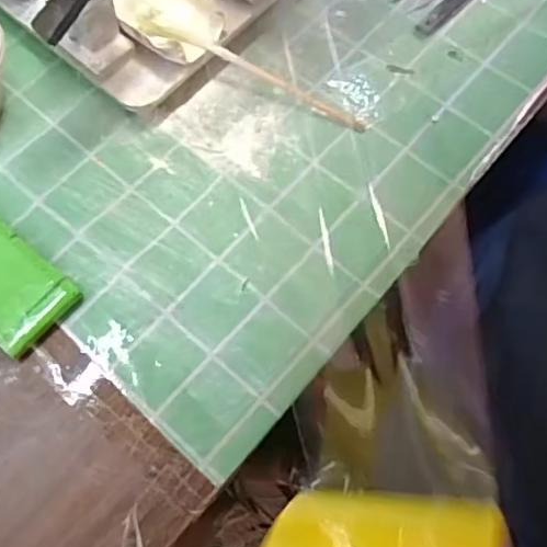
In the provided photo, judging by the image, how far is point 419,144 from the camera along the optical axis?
42.3 centimetres

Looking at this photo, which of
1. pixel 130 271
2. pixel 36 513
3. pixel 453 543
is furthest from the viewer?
pixel 130 271

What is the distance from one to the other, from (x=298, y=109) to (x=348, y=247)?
0.107 metres

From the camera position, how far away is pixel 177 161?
0.404m

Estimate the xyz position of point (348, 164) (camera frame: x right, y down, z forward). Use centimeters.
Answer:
(4.7, -7.1, 41.4)

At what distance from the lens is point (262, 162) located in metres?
0.410

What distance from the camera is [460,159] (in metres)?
0.422

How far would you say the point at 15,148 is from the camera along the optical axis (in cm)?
40.3

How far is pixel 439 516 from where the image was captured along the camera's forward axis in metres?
0.160

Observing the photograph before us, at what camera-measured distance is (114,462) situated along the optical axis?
0.332 m

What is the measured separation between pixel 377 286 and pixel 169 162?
15.7 centimetres

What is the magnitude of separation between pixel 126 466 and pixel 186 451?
3.5 centimetres

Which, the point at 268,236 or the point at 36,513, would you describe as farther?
the point at 268,236

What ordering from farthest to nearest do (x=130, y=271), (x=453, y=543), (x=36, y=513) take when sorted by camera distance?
(x=130, y=271), (x=36, y=513), (x=453, y=543)

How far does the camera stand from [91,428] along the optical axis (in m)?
0.336

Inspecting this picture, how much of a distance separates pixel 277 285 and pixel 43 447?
16.7 centimetres

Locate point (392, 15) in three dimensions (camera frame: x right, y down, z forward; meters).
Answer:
(0.085, -0.188, 0.466)

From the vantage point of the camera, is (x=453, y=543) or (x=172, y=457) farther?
(x=172, y=457)

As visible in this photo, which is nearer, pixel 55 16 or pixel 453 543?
pixel 453 543

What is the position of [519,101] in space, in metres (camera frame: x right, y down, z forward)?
(0.165, -0.117, 0.443)

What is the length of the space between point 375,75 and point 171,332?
0.236 metres

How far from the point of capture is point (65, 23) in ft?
1.099

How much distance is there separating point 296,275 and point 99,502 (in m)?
0.176
